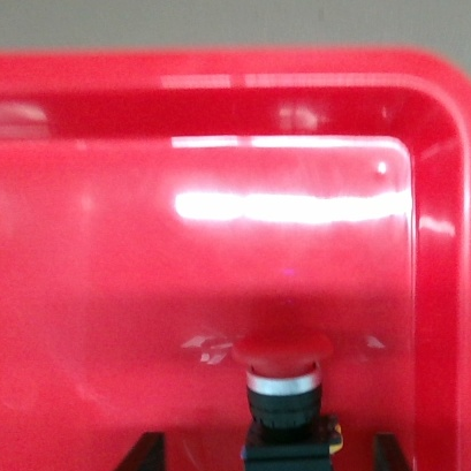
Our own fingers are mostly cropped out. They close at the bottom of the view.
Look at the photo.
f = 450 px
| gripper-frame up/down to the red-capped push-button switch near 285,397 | 2.0 cm up |
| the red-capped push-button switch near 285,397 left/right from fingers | 0.6 cm to the right |
